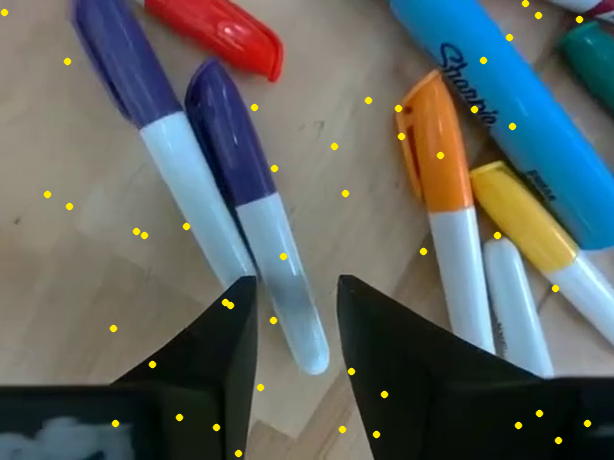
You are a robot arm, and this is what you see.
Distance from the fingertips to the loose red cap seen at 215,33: 73 mm.
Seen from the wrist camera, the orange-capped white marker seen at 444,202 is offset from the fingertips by 38 mm to the right.
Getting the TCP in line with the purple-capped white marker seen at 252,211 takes 14 mm to the left and 22 mm up.
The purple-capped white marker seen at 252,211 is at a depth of 109 mm.
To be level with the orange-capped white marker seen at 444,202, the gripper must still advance 13 mm.
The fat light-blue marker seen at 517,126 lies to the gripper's right.
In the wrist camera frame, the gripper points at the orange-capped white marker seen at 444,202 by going up.
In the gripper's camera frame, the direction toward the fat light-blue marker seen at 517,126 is up.
